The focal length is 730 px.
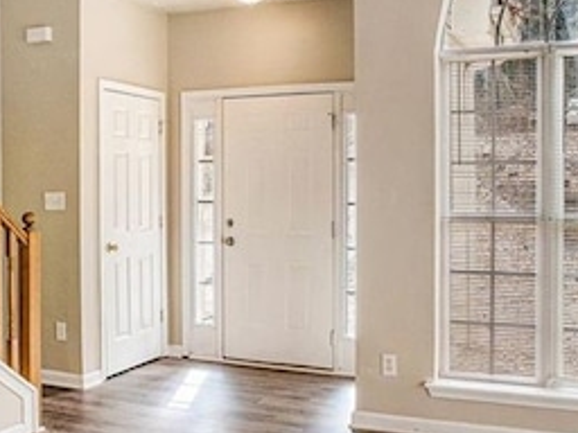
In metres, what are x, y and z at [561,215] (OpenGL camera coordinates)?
(1.38, 0.01, -3.67)

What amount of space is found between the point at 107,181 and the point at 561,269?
9.86 ft

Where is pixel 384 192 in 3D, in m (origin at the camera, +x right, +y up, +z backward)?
(0.52, 0.13, -3.90)

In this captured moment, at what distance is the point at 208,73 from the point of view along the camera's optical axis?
18.0 ft

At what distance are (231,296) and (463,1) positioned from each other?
2804mm

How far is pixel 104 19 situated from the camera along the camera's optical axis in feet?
16.3

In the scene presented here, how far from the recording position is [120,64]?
5139 mm

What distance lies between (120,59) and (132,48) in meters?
0.17

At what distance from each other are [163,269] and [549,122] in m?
3.19

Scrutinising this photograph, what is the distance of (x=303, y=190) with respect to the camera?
206 inches

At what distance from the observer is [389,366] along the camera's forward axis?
3950 mm

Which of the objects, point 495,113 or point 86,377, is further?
point 86,377

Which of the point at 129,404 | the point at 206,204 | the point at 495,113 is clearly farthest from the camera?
the point at 206,204

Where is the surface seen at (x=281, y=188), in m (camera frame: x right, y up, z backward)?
(-0.05, 0.21, -5.30)

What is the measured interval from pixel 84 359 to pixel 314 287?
161 centimetres

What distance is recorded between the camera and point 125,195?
5.25m

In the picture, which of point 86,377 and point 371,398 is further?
point 86,377

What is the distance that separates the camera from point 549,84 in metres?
3.64

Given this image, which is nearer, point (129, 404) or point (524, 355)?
point (524, 355)

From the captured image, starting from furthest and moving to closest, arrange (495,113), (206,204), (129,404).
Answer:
(206,204), (129,404), (495,113)

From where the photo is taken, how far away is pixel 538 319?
3744mm

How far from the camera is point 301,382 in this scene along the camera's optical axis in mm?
5021

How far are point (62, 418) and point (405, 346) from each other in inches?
79.3
